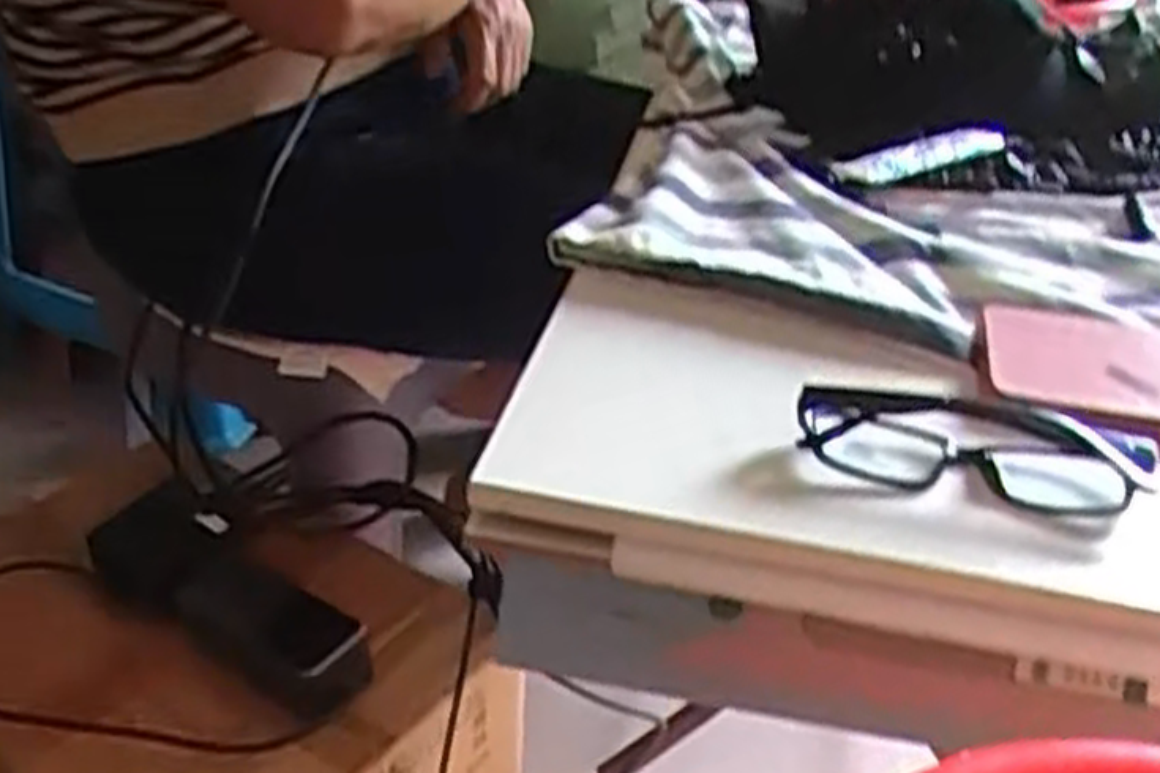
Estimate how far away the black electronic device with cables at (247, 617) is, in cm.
83.3
